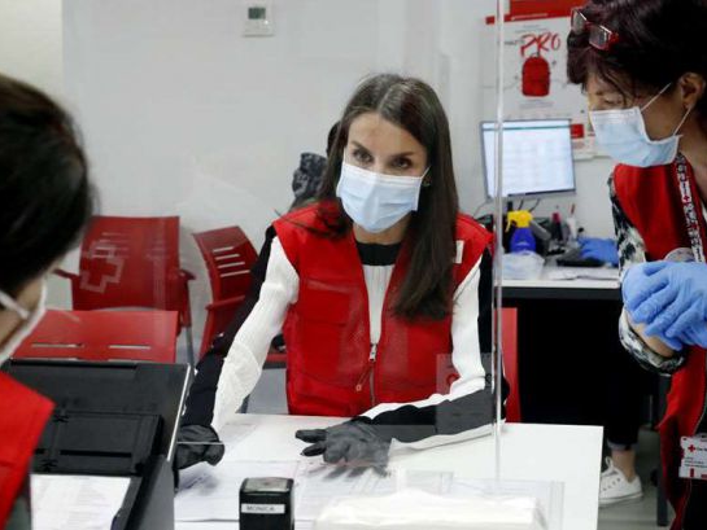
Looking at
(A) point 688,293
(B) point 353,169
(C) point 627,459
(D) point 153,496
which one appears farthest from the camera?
(C) point 627,459

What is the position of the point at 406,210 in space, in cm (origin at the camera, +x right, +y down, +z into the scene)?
(9, -10, 178)

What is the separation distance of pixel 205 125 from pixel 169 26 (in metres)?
0.21

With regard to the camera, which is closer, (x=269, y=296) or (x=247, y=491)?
(x=247, y=491)

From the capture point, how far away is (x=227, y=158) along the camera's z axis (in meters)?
2.03

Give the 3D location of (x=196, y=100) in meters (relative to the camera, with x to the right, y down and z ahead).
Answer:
(-0.32, -0.34, 2.06)

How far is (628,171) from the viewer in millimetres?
1621

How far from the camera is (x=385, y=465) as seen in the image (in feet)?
5.03

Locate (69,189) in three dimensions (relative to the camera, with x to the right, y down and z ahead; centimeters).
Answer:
(-20, -5, 71)

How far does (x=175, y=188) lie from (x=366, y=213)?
20.4 inches

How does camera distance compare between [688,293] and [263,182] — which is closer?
[688,293]

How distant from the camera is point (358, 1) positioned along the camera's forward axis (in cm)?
190

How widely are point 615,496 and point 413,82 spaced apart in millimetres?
1875

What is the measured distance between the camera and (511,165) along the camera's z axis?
12.7ft

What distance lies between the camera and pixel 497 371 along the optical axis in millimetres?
1749

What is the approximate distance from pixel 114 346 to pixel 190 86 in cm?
55

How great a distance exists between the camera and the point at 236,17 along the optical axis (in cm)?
197

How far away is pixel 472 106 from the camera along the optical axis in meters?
1.87

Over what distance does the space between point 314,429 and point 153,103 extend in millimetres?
825

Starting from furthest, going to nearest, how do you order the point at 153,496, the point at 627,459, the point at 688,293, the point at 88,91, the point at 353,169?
the point at 627,459
the point at 88,91
the point at 353,169
the point at 688,293
the point at 153,496

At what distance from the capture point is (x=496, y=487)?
4.62ft

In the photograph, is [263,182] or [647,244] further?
[263,182]

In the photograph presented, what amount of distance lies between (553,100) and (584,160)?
28 cm
